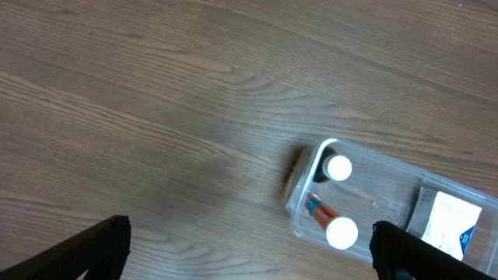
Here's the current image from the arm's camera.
- gripper lateral delta to the container at (x=372, y=197): 20.3 centimeters right
- fingertip advance needed to reach the container at (x=372, y=197): 26.4 centimeters
